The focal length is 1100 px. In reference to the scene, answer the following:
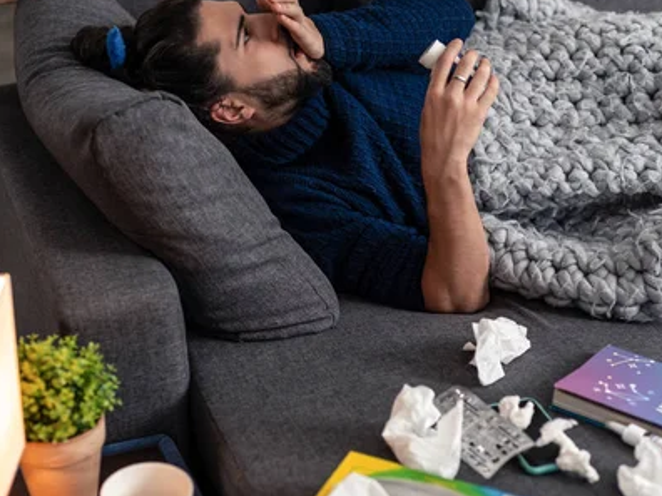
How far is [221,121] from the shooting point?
1750 mm

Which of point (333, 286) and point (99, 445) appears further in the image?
point (333, 286)

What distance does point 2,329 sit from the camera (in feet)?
3.43

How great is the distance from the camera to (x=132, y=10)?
2091mm

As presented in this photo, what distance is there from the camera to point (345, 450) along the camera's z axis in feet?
4.38

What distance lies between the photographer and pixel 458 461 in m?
1.28

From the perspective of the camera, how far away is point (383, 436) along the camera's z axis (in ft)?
4.32

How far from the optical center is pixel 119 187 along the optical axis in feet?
4.59

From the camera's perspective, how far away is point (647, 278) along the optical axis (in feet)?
5.11

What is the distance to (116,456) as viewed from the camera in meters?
1.40

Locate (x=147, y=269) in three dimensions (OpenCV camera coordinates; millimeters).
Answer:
(-238, 28, 1422)

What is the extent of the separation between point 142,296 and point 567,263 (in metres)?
0.62

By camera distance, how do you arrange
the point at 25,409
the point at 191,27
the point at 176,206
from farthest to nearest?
the point at 191,27 → the point at 176,206 → the point at 25,409

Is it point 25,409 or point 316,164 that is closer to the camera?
point 25,409

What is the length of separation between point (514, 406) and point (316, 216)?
0.46m

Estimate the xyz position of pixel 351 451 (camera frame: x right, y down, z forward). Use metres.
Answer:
(0.02, 0.24, 1.29)

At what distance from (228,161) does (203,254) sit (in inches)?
5.6

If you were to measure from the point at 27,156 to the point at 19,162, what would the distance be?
29 mm

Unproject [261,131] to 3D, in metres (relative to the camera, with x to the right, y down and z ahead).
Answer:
(-0.11, -0.19, 1.79)

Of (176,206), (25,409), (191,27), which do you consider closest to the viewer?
(25,409)

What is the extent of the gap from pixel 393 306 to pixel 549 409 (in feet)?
1.10

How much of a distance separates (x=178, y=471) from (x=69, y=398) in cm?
14

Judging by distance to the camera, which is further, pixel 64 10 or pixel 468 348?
pixel 64 10
